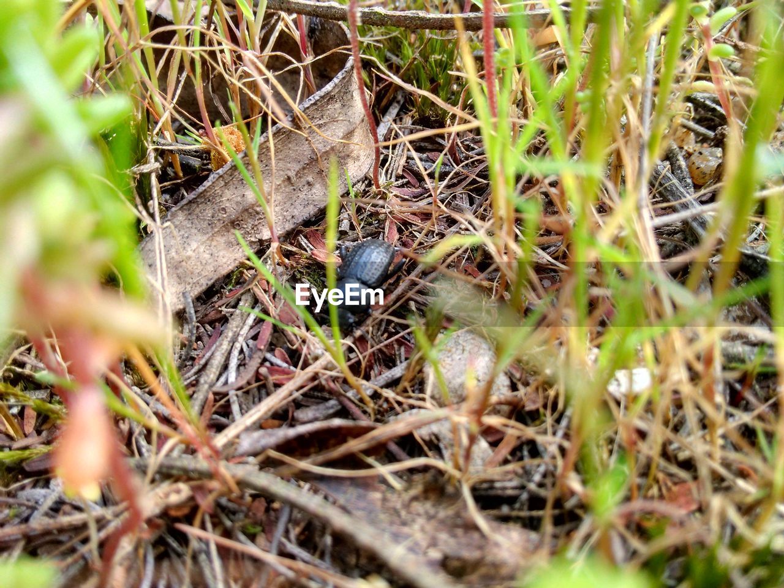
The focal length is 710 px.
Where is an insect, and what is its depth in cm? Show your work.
Position in the image: (364, 275)
Edges: (341, 325), (380, 240)
Span in pixels = √((380 - 341)² + (325 - 240)²) = 94 px
True span ≈ 2.0 cm
Distance from the camera = focal length · true span / span in pixels = 710 · 2.0 / 94 = 15.1 cm
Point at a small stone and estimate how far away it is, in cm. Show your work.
Position in the image: (460, 365)
Edges: (425, 383), (495, 356)
Span in pixels = √((495 - 425)² + (383 - 356)²) = 75 px
True span ≈ 1.4 cm
Distance from the camera = focal length · true span / span in pixels = 710 · 1.4 / 75 = 13.3 cm
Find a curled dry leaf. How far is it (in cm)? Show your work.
Position in the image: (284, 178)
Edges: (164, 293), (354, 79)
Span in pixels = √((354 - 164)² + (293 - 79)²) = 286 px
True span ≈ 6.3 cm
Distance from the camera = focal length · true span / span in pixels = 710 · 6.3 / 286 = 15.6 cm
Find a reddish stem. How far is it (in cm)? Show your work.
Position in the image: (717, 76)
Edges: (703, 24), (731, 125)
Span in pixels = √((731 - 703)² + (125 - 24)²) = 105 px
True span ≈ 1.9 cm
Distance from the camera = focal length · true span / span in pixels = 710 · 1.9 / 105 = 12.8 cm
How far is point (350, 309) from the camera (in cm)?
15.1
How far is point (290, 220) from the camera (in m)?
0.162
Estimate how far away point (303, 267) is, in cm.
15.8
